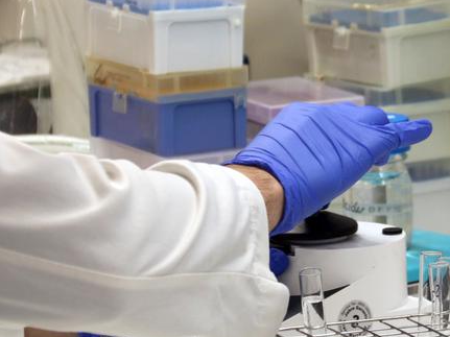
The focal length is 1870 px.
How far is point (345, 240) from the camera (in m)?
1.297
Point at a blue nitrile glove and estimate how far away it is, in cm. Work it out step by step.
Location: (325, 151)
Endpoints: (235, 164), (427, 120)
Apparent size = √((427 − 235)² + (164 − 120)²) = 197 px
Physical size ≈ 13.4 cm
Distance from the camera = focal length × physical size / apparent size = 1870 × 13.4 / 197 = 127.2 cm
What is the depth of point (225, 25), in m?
1.570
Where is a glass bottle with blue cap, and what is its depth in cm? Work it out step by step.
Location: (384, 191)
Endpoints: (376, 221), (404, 115)
Apparent size = √((404 − 376)² + (221 − 115)²) = 110 px
Physical size ≈ 8.9 cm
Distance from the camera = focal length × physical size / apparent size = 1870 × 8.9 / 110 = 151.3 cm
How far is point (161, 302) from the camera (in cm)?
114.0
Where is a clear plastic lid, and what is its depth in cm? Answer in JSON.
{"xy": [380, 6], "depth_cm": 161.2}
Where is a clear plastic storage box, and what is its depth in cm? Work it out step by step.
Location: (161, 82)
Endpoints: (88, 76), (246, 82)
Apparent size = √((246 − 88)² + (82 − 76)²) = 158 px
Physical size ≈ 13.3 cm
Distance from the camera = focal length × physical size / apparent size = 1870 × 13.3 / 158 = 157.4 cm
